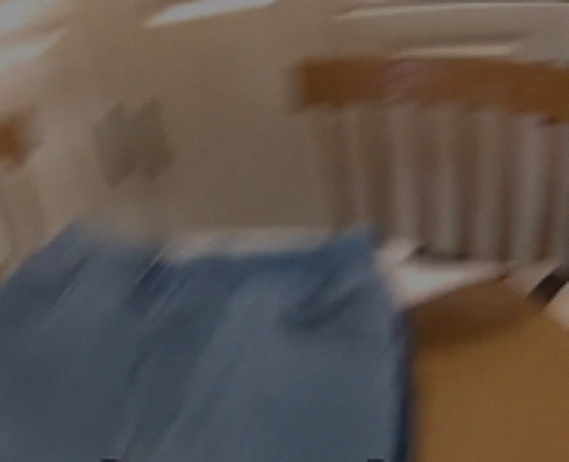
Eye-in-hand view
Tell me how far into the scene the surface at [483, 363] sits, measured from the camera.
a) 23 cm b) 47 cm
b
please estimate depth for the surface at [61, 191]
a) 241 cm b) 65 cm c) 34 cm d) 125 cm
d
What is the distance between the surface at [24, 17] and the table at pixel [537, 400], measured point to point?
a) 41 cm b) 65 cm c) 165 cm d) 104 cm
d
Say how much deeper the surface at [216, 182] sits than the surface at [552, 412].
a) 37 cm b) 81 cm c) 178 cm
b
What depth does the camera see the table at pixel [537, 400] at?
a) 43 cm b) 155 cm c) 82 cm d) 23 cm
a
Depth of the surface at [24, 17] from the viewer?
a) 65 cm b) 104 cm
b
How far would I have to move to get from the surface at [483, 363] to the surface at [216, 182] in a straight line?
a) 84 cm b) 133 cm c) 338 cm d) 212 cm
a
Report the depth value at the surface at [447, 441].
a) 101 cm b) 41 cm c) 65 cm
b
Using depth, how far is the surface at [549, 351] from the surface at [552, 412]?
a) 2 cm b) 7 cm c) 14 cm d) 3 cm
b
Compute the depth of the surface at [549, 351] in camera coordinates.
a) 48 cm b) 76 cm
a
